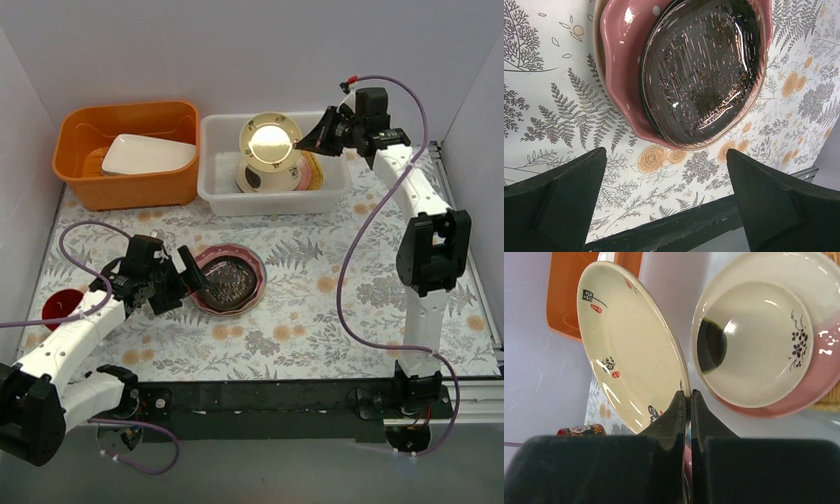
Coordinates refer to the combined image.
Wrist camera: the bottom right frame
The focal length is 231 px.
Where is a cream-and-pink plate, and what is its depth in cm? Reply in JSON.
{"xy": [832, 363], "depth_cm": 22.5}
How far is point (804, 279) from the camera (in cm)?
24.2
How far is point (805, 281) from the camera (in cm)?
24.2
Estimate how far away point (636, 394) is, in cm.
21.4
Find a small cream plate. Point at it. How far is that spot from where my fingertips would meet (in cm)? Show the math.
Where the fingertips would meet: pixel (689, 395), depth ≈ 14.9 cm
Small cream plate: pixel (756, 346), depth ≈ 28.4 cm
Ahead = object depth − fingertip depth = 28.4 − 14.9 = 13.5 cm
Right of the fingertips ≈ 8.1 cm
Down from the fingertips ≈ -4.4 cm
Distance = √(ahead² + right² + down²) = √(13.5² + 8.1² + (-4.4)²) = 16.3 cm
